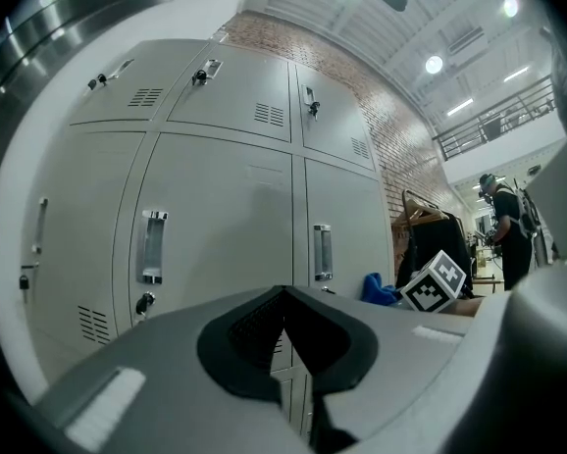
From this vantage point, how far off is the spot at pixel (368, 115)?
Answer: around 61.2 inches
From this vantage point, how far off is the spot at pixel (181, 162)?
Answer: around 8.2 inches
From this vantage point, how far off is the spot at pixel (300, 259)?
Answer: around 10.3 inches
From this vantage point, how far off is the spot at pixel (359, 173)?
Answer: around 14.4 inches
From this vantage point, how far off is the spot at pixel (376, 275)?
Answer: around 12.0 inches
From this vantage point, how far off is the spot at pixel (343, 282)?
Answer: around 11.4 inches
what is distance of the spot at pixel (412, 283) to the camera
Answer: around 6.9 inches
